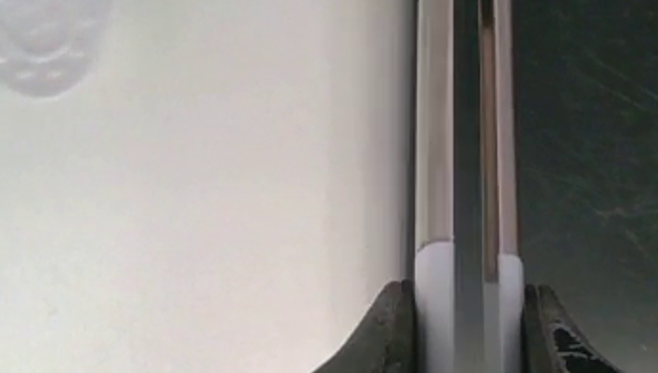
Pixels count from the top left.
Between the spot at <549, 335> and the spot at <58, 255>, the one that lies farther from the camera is the spot at <58, 255>.
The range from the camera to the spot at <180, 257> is 27.6 cm.
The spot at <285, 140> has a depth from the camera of 26.8 cm.
